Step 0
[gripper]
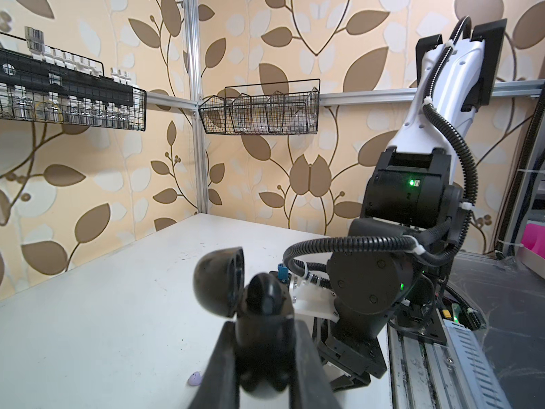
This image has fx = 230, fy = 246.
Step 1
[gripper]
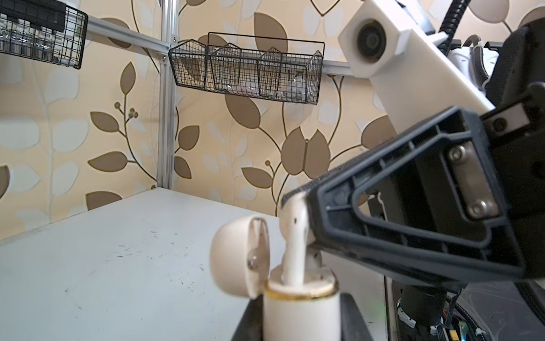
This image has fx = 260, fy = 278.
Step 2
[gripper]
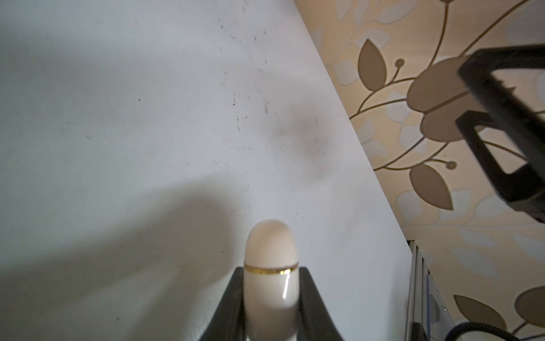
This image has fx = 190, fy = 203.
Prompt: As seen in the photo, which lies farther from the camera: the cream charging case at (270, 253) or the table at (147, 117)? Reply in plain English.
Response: the table

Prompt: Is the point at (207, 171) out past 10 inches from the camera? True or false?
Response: False.

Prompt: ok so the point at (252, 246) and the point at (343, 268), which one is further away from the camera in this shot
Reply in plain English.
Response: Looks like the point at (343, 268).

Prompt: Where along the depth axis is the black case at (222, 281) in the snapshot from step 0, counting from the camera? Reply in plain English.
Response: Looks like 3.3 inches.

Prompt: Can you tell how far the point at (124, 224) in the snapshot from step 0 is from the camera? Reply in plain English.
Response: Around 27.3 inches.

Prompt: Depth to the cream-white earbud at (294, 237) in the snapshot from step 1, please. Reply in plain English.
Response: Somewhere near 3.0 inches.

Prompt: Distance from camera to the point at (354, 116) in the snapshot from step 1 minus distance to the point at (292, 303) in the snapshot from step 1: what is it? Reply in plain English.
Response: 24.8 inches more distance.

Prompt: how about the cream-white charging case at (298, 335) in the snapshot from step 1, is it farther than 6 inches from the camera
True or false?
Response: False.

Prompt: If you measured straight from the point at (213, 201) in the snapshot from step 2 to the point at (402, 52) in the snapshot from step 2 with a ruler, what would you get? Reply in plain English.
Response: Somewhere around 19.6 inches.

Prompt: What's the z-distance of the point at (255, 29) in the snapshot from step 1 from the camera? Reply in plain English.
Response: 29.7 inches or so.

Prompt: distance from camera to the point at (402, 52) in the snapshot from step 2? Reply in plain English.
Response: Roughly 16.2 inches.

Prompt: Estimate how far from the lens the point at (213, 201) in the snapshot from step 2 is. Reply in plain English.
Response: Somewhere near 5.3 inches.

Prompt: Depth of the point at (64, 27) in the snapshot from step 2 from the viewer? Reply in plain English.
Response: About 4.3 inches.

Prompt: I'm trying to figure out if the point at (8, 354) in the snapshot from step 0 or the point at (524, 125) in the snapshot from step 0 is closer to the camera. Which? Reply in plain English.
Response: The point at (8, 354) in the snapshot from step 0.

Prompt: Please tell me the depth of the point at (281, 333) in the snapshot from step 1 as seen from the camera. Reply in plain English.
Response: That's 2.6 inches.

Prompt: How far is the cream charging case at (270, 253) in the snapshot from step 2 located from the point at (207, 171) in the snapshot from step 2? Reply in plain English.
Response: About 3.4 inches apart.

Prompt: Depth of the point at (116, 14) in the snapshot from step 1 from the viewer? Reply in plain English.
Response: The camera is 27.6 inches from the point at (116, 14) in the snapshot from step 1.

